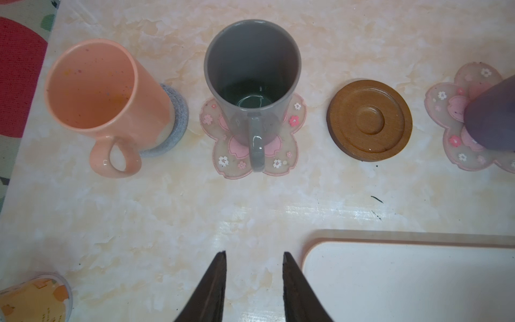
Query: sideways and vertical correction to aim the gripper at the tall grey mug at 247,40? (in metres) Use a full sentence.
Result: In the plane at right angles to the fingers, the tool must move to align with the tall grey mug at 247,40 by 0.006m left and 0.104m up.
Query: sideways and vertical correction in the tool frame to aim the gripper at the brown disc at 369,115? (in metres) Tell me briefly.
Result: The gripper should go 0.161m right and 0.024m up.
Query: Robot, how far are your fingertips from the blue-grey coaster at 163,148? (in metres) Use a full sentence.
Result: Distance from the claw tips to the blue-grey coaster at 163,148 is estimated at 0.211m.
